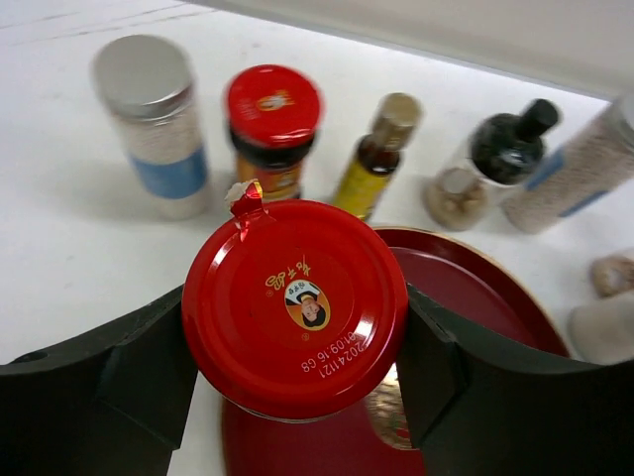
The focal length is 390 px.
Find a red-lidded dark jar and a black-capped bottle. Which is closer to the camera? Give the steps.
Red-lidded dark jar: at (273, 103), depth ≈ 25.3 cm
Black-capped bottle: at (505, 149), depth ≈ 29.9 cm
Depths: 25.3 < 29.9
Answer: red-lidded dark jar
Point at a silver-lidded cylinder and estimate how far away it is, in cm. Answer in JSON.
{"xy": [142, 73], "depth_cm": 22.8}
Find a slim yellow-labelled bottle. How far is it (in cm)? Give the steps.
Position in the image: (374, 161)
Opposite edges: (358, 143), (399, 164)
Size in the image = √((399 − 358)² + (164 − 143)²) = 46 px
Physical size ≈ 3.3 cm
Depth = focal length × physical size ÷ size in the image = 390 × 3.3 ÷ 46 = 28.0 cm
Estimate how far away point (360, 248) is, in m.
0.118
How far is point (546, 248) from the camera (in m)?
0.403
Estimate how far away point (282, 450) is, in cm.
29.1
